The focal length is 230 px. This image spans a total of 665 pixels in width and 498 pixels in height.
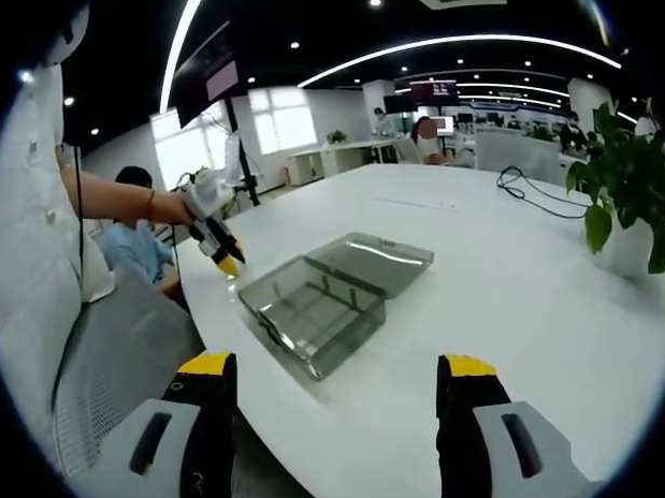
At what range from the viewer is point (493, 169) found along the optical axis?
0.888 metres

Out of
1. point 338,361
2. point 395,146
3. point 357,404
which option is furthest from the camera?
point 395,146

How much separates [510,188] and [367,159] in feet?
13.307

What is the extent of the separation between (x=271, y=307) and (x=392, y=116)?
160.17 inches

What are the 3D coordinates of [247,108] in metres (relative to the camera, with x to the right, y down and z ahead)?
(-1.989, -3.287, 4.319)

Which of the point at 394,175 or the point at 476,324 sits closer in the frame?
the point at 476,324

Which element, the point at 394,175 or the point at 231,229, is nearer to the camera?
the point at 231,229

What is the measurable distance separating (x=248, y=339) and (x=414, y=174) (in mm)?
922

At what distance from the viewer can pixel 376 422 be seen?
15.0 centimetres

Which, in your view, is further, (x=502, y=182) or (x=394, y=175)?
(x=394, y=175)

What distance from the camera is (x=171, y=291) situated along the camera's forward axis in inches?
29.21

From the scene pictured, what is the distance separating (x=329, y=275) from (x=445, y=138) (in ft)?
9.912

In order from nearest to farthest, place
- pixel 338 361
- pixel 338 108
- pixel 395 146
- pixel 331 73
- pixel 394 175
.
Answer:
pixel 338 361 → pixel 394 175 → pixel 395 146 → pixel 331 73 → pixel 338 108

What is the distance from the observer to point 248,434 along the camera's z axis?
0.497 feet

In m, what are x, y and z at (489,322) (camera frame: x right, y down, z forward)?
(0.183, 0.085, 0.210)

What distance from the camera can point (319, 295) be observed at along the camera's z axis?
1.059 ft

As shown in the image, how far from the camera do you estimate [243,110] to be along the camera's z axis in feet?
14.006

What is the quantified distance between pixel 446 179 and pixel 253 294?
31.92 inches

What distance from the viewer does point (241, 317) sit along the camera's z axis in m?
0.312

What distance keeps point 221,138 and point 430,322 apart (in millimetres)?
5339

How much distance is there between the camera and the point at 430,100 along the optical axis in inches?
83.93

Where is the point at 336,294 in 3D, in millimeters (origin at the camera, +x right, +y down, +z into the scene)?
(6, 63, 310)

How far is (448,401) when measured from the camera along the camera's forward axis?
9.3 centimetres
